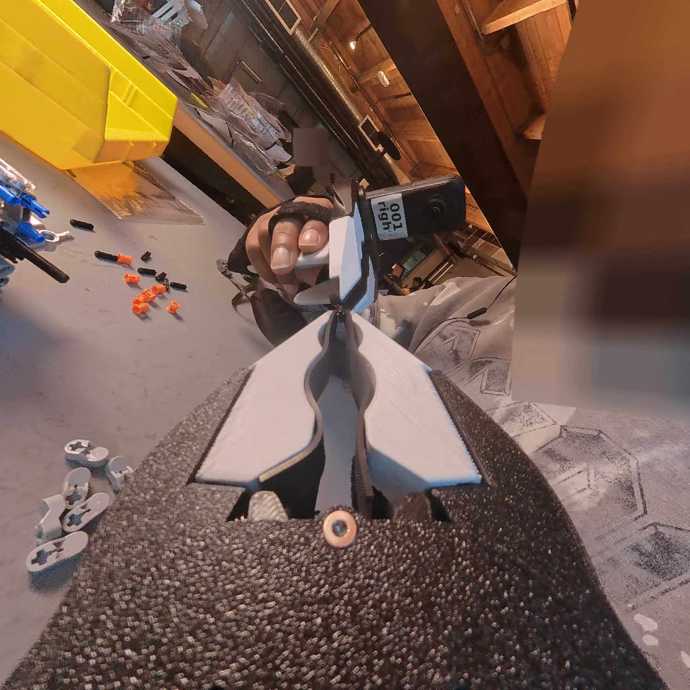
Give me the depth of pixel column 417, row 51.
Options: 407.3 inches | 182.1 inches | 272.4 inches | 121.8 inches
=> 121.8 inches
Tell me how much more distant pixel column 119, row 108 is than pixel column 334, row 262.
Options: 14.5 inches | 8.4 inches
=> 8.4 inches
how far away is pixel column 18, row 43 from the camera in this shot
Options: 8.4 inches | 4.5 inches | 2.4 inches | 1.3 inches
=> 8.4 inches
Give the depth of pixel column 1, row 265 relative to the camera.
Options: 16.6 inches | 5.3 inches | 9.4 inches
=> 5.3 inches
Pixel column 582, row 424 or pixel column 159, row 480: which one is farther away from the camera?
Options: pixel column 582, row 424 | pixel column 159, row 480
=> pixel column 582, row 424
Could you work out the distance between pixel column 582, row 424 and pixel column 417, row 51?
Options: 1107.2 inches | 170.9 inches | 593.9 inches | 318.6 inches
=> 170.9 inches
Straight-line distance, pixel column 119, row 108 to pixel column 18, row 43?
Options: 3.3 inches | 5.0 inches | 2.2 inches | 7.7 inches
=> 7.7 inches
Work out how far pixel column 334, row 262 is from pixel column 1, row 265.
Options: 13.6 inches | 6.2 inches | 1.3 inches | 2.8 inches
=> 6.2 inches
